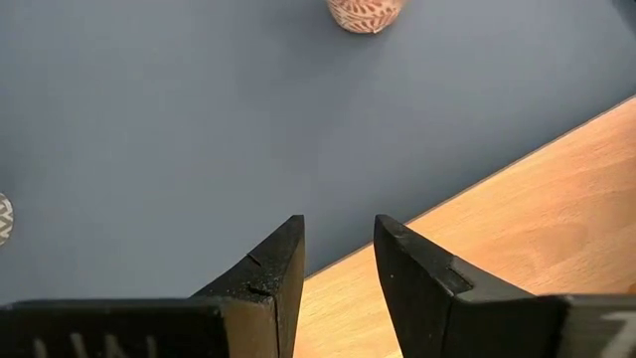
The speckled cream mug located at (x=363, y=16): left or right of the hand? Right.
If the gripper moves 0.3m in the direction it points, is it still short of the speckled cream mug located at (x=363, y=16), or not? Nope.
Looking at this wrist-camera photo, should the end effector go up or down to be pointed right at the speckled cream mug located at (x=363, y=16)? Up.
